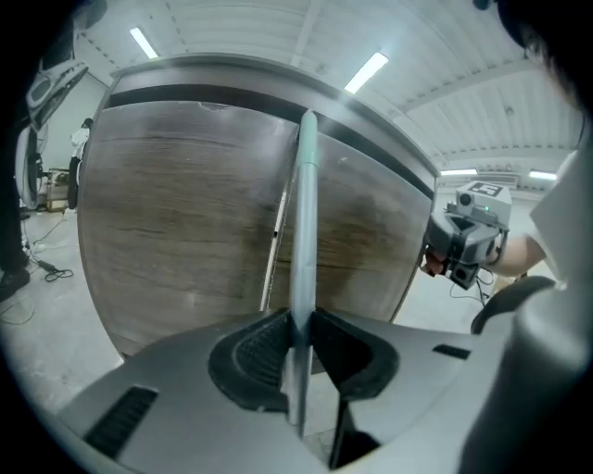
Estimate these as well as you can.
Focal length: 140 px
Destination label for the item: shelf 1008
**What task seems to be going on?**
Someone seems to be using hand-held grippers to work at a wood-grain cabinet.

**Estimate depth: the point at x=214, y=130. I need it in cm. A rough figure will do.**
15 centimetres

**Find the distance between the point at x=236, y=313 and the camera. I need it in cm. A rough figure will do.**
22 centimetres

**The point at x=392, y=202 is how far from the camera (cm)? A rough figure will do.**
26 centimetres

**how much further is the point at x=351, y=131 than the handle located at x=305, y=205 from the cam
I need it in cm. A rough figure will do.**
8 centimetres

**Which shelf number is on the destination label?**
The destination label says shelf 1008.

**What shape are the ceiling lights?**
Long, thin rectangles

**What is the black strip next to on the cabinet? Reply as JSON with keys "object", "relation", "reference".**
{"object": "black strip", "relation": "next to", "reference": "wood-grain panels"}

